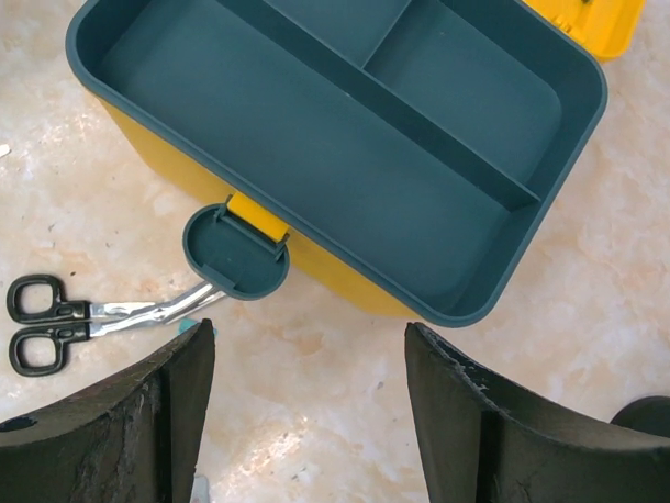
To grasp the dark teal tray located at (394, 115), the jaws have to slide right.
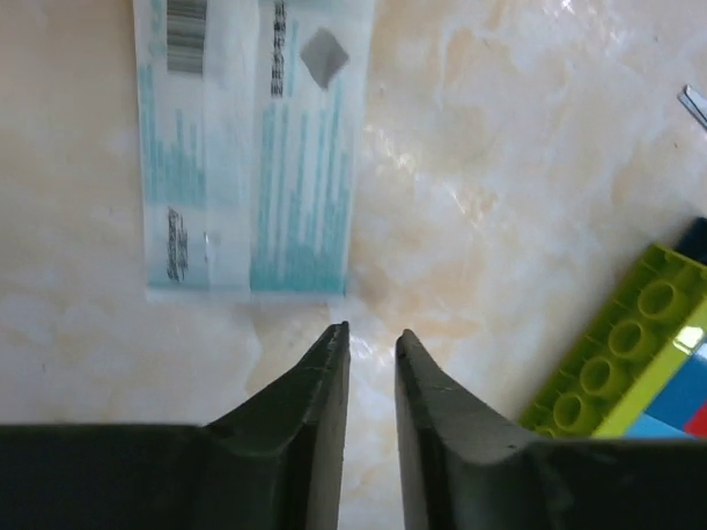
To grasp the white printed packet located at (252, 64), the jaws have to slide left.
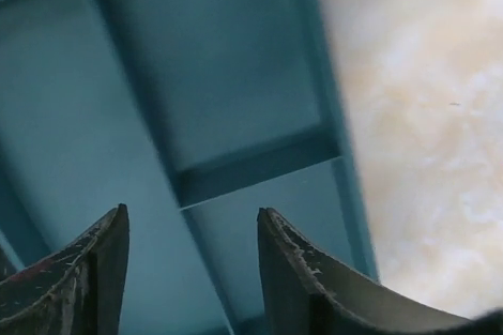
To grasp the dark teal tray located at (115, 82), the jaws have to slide left.
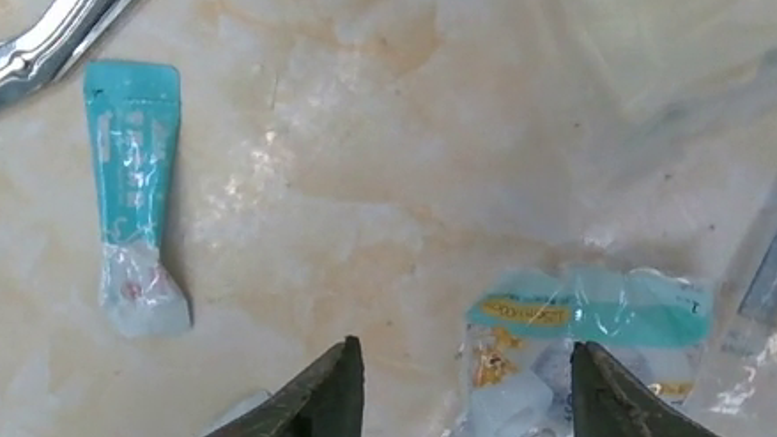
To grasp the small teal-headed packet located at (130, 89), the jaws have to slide left.
